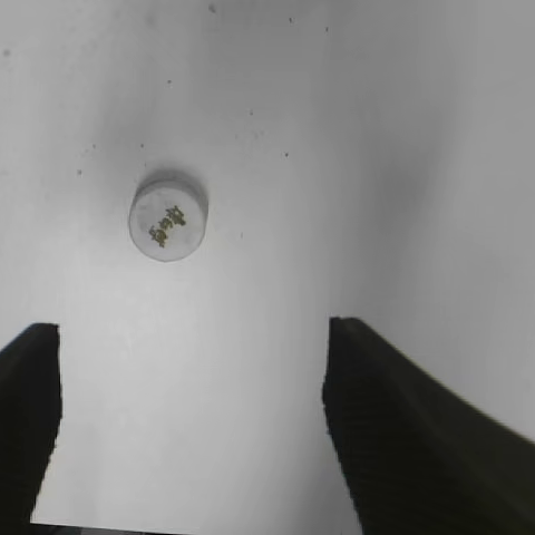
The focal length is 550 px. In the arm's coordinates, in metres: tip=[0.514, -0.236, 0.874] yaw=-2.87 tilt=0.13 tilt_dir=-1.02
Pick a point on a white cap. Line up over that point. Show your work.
White cap: pixel (168, 212)
Spot straight below the gripper: (200, 247)
Gap right in the picture ≈ -0.011 m
Gap up in the picture ≈ 0.013 m
Picture right, in the arm's axes = (cos(yaw), sin(yaw)) = (cos(-2.87), sin(-2.87)) = (-0.963, -0.268)
Picture up, in the arm's axes = (-sin(yaw), cos(yaw)) = (0.268, -0.963)
Move = gap right · picture right + gap up · picture up = -0.011 · (-0.963, -0.268) + 0.013 · (0.268, -0.963) = (0.014, -0.010) m
Target = tip + move = (0.514, -0.236) + (0.014, -0.010) = (0.528, -0.246) m
Length of the move = √(0.014² + (-0.010)²) = 0.017 m
Already lined up (within 0.02 m)? 0.017 < 0.02, so yes
